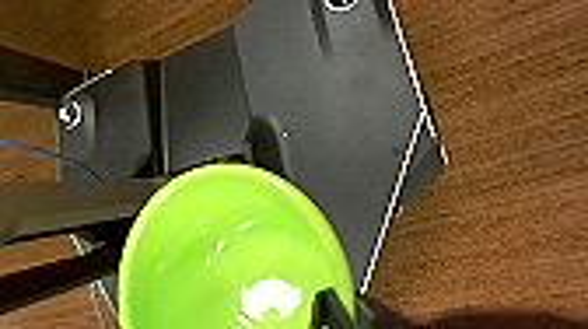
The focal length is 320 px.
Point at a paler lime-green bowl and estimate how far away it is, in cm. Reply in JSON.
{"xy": [232, 253], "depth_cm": 17.7}
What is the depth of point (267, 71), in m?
0.46
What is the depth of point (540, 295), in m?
0.56
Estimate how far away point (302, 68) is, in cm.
44.3
